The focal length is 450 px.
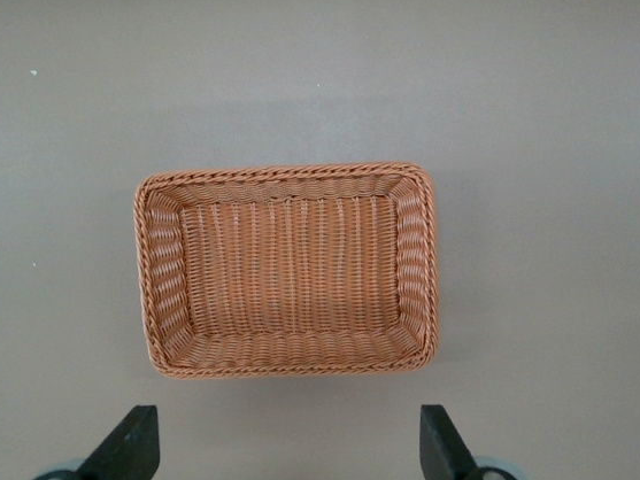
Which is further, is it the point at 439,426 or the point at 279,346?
the point at 279,346

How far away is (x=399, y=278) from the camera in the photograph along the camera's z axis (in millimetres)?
562

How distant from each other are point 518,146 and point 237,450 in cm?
54.0

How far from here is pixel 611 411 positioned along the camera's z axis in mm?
583

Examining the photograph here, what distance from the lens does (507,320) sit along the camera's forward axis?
574 mm

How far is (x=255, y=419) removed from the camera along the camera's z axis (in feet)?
1.935

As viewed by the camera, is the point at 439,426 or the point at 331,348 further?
the point at 331,348

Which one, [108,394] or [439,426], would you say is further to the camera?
[108,394]

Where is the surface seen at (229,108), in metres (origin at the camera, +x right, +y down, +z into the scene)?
(-0.113, -0.163, 0.555)

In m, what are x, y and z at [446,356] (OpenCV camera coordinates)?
(0.165, 0.153, 0.580)

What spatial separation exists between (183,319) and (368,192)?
0.931 ft

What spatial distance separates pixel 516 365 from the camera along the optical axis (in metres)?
0.579

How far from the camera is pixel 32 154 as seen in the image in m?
0.562

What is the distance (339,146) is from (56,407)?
51.3 cm

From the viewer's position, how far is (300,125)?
55.6cm

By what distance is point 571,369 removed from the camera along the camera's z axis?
0.579 metres

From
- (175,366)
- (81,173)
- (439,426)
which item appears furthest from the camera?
(81,173)

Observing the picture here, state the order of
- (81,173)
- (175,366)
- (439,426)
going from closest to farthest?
1. (439,426)
2. (175,366)
3. (81,173)

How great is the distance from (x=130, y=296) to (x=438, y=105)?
46.2 centimetres

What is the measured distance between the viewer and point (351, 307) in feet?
1.877

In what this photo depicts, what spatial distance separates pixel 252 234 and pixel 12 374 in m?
0.379

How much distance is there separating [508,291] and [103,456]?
545 mm

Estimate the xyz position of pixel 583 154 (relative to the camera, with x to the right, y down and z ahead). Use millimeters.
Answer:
(328, -107, 555)
